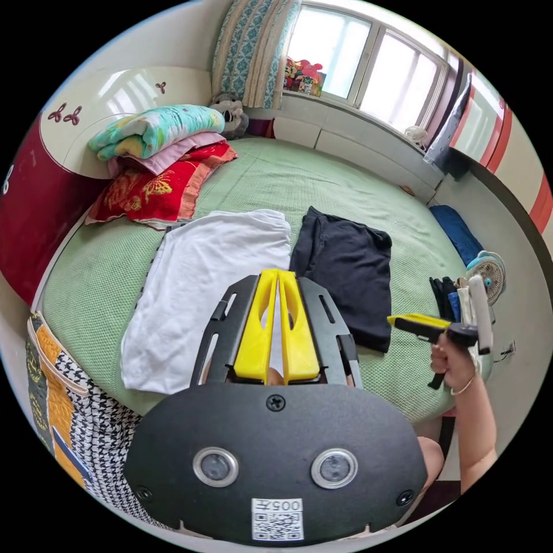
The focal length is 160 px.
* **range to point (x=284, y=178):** 65.9cm
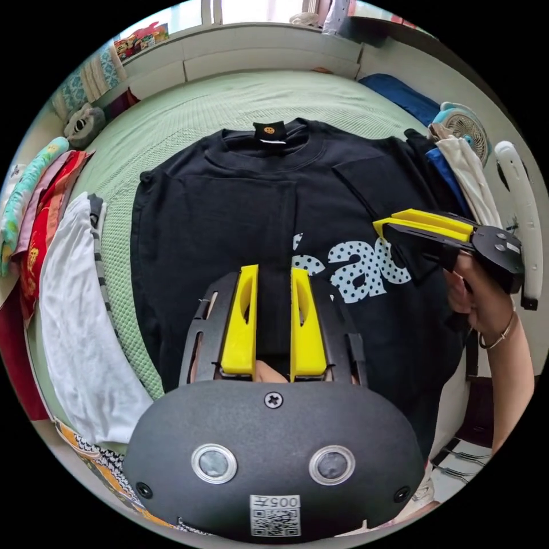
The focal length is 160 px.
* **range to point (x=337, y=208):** 18.6cm
